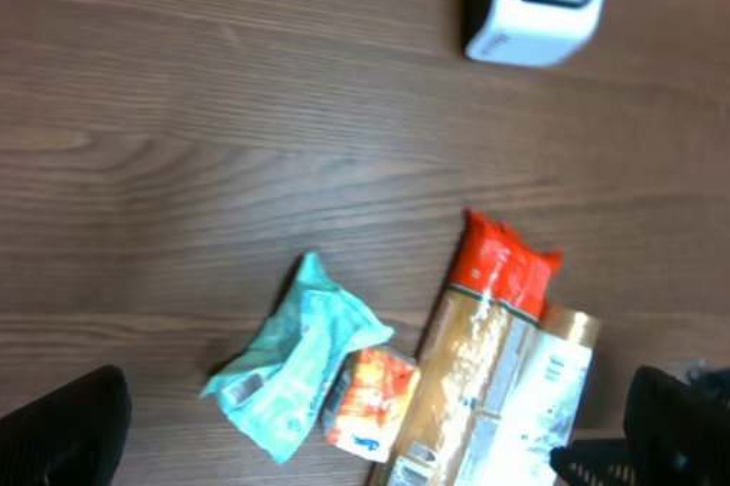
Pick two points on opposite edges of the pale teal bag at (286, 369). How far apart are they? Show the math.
True span ≈ 12.1 cm
Edge pixels: (238, 427), (350, 293)
Span in pixels = √((350 - 238)² + (427 - 293)²) = 175 px
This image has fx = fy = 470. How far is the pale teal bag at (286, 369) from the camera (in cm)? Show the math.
Distance = focal length · true span / span in pixels = 470 · 12.1 / 175 = 32.5 cm
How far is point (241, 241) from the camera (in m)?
0.343
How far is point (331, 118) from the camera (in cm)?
36.1
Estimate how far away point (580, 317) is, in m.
0.373
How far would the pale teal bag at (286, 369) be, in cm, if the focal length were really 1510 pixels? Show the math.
Distance = focal length · true span / span in pixels = 1510 · 12.1 / 175 = 104.4 cm
